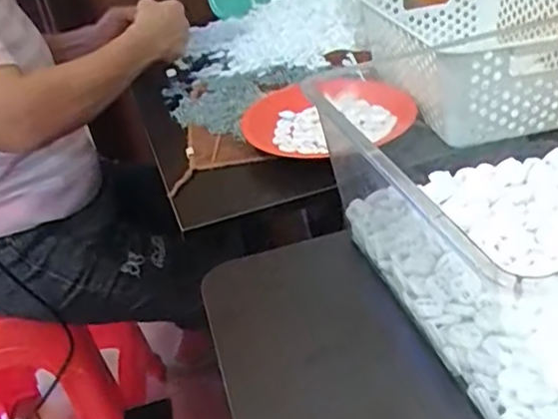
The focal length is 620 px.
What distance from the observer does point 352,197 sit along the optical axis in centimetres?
54.2

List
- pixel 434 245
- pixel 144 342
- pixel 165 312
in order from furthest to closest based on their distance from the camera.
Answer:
pixel 144 342 → pixel 165 312 → pixel 434 245

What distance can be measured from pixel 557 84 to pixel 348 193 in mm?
263

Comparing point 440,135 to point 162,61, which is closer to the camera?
point 440,135

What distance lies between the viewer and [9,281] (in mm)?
858

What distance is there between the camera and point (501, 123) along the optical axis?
640mm

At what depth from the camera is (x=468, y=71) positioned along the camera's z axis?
0.590 meters

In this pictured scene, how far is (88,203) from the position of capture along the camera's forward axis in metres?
0.972

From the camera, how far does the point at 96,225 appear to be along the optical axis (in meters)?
0.956

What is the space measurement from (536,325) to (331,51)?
0.669m

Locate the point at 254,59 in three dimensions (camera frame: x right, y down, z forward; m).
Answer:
(-0.042, -0.257, 1.058)

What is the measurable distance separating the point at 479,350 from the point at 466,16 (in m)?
0.644

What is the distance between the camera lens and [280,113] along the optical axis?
758 millimetres

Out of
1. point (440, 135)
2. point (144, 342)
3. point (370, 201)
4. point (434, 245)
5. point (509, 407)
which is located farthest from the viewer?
point (144, 342)

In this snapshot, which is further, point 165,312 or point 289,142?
point 165,312

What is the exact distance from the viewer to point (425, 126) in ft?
2.253

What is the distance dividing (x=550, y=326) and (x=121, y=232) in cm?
71.2

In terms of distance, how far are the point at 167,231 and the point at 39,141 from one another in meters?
0.286

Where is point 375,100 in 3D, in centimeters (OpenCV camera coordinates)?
(12.3, -13.8, 77.9)

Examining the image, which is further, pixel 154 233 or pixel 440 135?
pixel 154 233

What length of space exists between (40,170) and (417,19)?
0.580m

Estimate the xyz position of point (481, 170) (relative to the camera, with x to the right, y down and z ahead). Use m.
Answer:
(0.185, -0.036, 0.559)

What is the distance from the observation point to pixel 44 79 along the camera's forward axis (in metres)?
0.698
